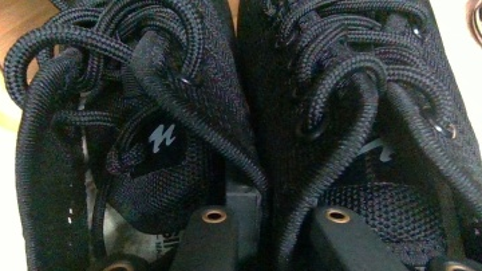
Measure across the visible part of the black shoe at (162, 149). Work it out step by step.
Physical size: about 6.6 cm
Edge pixels: (16, 164), (252, 141)
Size in pixels = sqrt((252 - 16)^2 + (164 - 141)^2) = 237 px
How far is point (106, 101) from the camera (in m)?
0.098
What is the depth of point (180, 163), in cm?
9.3
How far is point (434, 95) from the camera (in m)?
0.083
